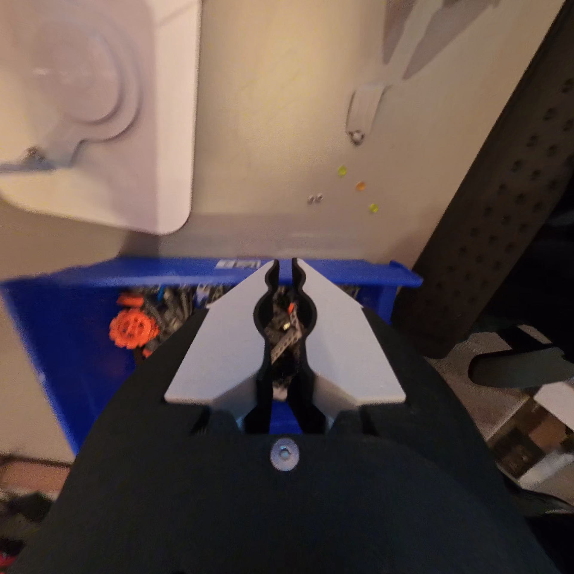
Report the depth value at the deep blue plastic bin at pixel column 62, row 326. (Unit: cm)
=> 19.0 centimeters
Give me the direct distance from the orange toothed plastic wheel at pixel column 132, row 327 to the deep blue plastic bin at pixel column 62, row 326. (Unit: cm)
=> 6.4 centimeters
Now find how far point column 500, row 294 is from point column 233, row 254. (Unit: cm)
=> 35.2 centimeters
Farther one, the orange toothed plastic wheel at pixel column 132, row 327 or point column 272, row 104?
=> The orange toothed plastic wheel at pixel column 132, row 327
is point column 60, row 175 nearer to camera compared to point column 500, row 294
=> Yes
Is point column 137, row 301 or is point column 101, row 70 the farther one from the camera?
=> Point column 137, row 301
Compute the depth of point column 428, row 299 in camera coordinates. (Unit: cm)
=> 27.3 centimeters
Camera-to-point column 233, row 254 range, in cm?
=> 25.7 centimeters
